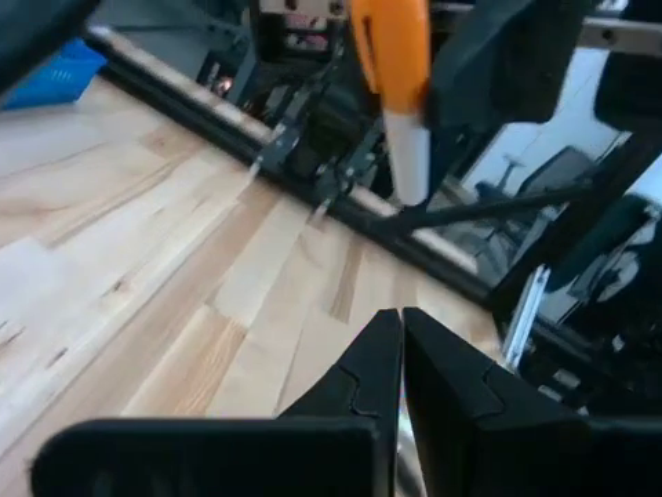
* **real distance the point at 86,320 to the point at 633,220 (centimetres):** 253.3
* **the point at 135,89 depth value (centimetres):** 62.1
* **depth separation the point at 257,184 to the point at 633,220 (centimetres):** 155.7
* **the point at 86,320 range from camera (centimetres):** 31.1
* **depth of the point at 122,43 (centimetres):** 74.1
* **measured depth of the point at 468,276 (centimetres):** 70.6
